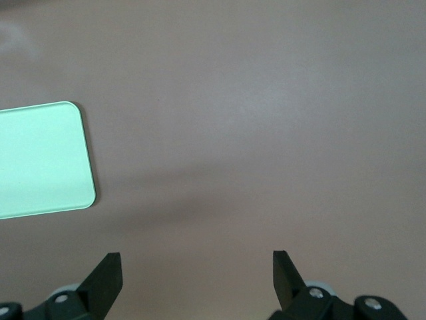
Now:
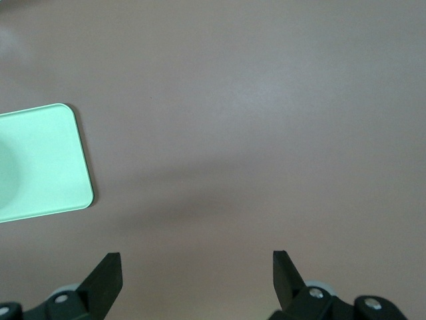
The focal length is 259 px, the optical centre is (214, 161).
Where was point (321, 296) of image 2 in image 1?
on the gripper
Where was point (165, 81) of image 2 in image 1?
[174, 84]
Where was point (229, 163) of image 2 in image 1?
[233, 168]
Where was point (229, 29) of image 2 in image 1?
[239, 36]
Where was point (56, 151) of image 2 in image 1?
[59, 148]
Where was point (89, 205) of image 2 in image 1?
[91, 205]
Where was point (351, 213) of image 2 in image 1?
[351, 222]
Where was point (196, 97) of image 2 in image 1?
[204, 101]
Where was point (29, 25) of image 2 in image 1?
[39, 21]
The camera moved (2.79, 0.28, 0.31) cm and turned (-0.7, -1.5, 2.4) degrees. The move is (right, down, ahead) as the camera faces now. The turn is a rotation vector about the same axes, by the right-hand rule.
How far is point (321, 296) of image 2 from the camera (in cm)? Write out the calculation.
In image 1: it moves with the camera, so can't triangulate
Estimated depth ≈ 10.0 cm
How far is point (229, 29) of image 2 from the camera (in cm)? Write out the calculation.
In image 1: (239, 36)
Lens distortion: small
With the camera's turn undone = (239, 36) rotated by (0.7, 1.5, -2.4) degrees = (241, 31)
Disparity in x = 241 − 229 = 12 px
Pixels from centre = 241 − 214 = 27 px
Depth = (focal length × move right − pixels from centre × move ahead) / disparity = (259 × 2.79 − 27 × 0.31) / 12 = (722.61 − 8.37) / 12 = 714.24 / 12 = 59.5 cm
